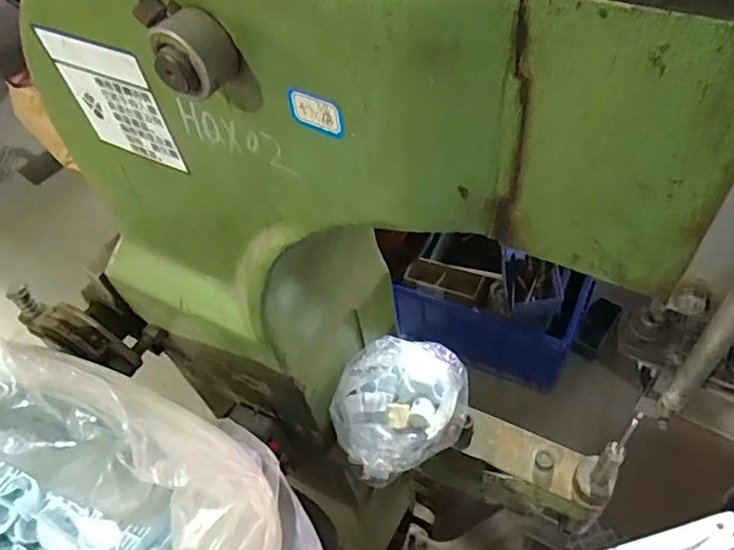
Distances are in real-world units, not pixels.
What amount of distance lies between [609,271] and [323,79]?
0.472 feet

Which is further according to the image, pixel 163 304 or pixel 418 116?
pixel 163 304

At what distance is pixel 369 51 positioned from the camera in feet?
0.655

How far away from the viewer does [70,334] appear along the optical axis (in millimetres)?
525

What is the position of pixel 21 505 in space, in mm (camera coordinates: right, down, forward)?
(-293, 197, 502)

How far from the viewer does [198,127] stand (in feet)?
0.983

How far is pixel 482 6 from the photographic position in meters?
0.174

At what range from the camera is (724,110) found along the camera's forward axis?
162 millimetres

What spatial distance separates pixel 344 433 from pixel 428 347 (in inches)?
4.52

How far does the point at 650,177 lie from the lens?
0.192 meters

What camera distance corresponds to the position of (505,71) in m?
0.190

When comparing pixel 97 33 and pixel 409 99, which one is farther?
pixel 97 33

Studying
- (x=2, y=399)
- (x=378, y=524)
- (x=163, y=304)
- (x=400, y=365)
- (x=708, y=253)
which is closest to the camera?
(x=708, y=253)

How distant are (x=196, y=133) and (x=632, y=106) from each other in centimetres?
22.0

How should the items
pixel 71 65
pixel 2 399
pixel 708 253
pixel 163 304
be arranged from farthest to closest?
pixel 163 304 → pixel 2 399 → pixel 71 65 → pixel 708 253

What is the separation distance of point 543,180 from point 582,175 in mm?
16

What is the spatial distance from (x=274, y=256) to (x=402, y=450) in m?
0.264

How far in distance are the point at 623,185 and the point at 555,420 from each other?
5.140 feet

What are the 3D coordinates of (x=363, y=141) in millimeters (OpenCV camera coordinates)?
(-1, -56, 237)

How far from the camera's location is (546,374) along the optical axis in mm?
1601

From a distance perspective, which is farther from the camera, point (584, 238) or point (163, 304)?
point (163, 304)

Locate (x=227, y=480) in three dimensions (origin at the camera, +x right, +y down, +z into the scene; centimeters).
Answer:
(-8.3, 12.3, 34.3)

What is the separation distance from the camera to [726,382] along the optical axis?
241mm
